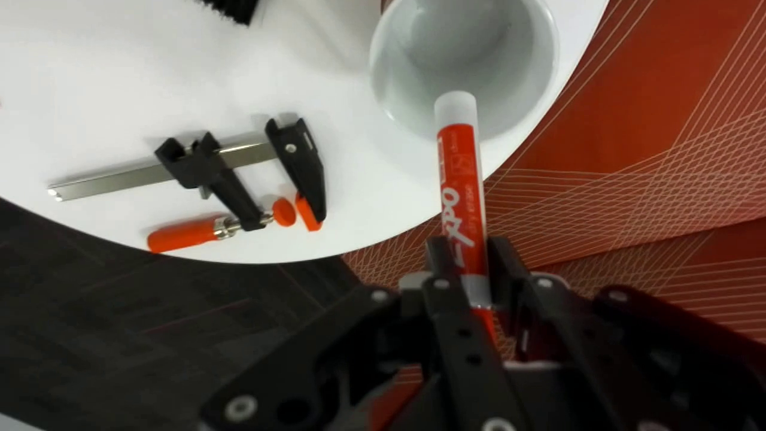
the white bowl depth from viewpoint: 11.0 in
